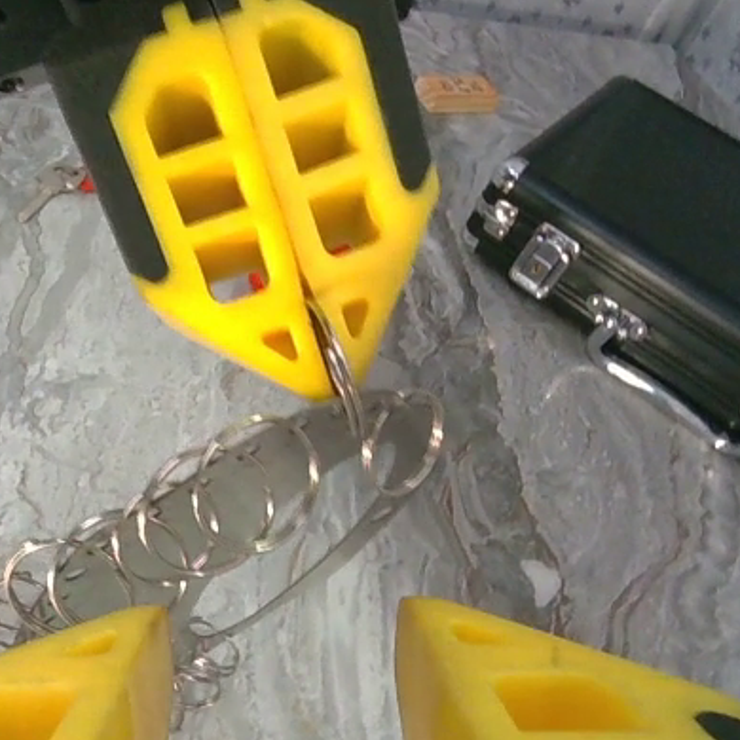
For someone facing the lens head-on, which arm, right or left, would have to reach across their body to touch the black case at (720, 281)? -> right
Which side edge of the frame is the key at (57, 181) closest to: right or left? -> left
